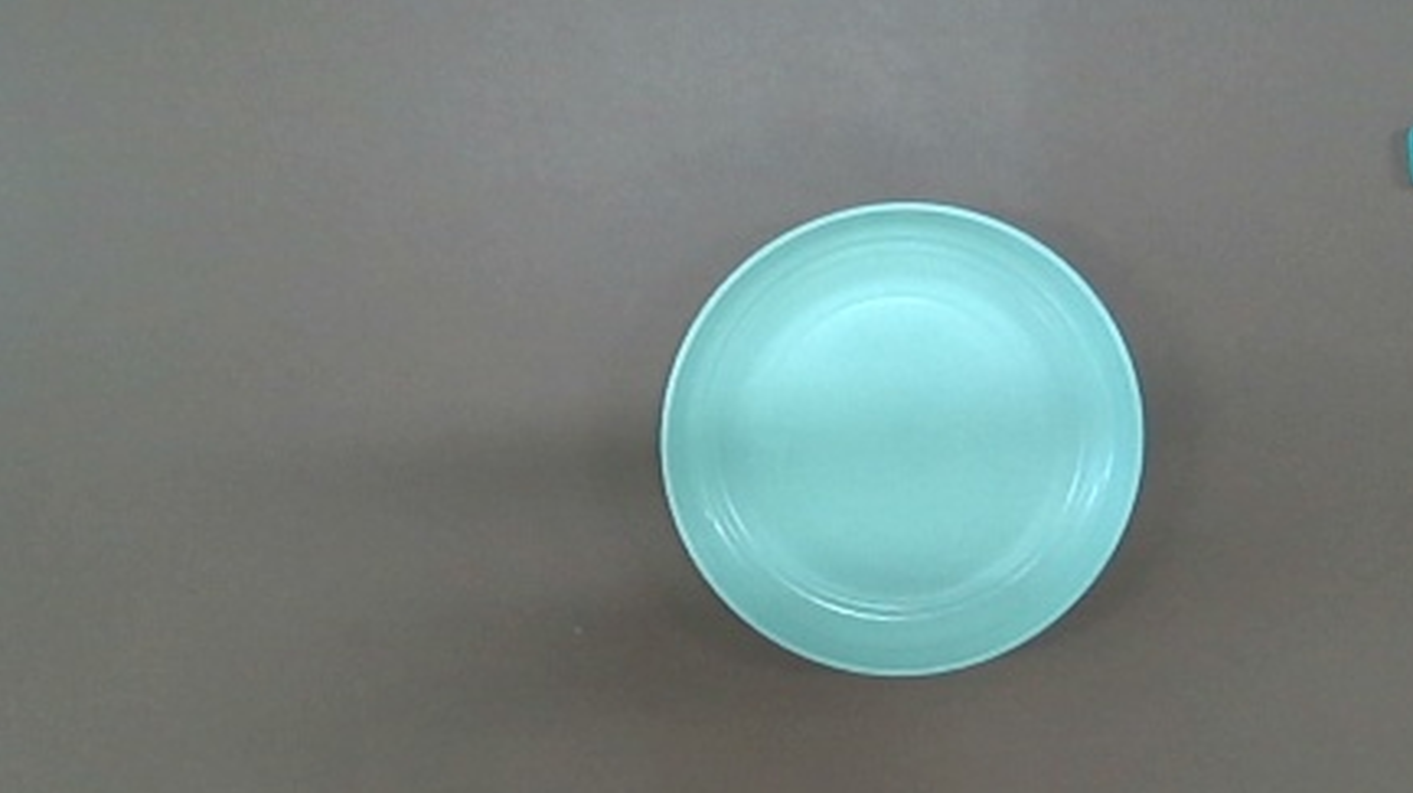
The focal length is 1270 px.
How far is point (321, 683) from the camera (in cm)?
56.3
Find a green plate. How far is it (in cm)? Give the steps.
Pixel: (899, 403)
Edges: (660, 438), (1140, 438)
Size in the image = 1140 - 660 = 480 px
Physical size ≈ 19.8 cm
Distance = focal length · physical size / size in the image = 1270 · 19.8 / 480 = 52.4 cm
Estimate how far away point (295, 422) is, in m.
0.545
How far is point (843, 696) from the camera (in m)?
0.564
